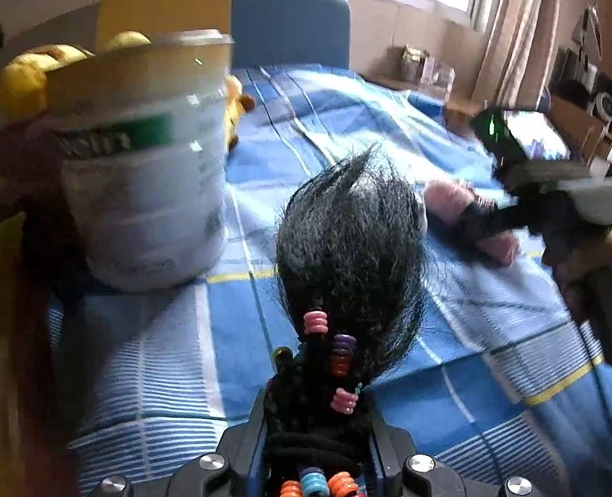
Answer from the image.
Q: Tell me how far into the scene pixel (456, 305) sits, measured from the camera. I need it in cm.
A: 23.5 cm or so.
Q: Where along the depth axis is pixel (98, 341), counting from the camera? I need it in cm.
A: I'd say 17.0 cm.
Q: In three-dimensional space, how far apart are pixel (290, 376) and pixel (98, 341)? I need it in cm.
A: Approximately 14.2 cm.
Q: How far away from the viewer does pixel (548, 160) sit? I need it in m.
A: Roughly 0.178 m from the viewpoint.
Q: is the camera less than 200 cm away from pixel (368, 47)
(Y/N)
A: Y
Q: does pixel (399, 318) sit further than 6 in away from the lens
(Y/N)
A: N
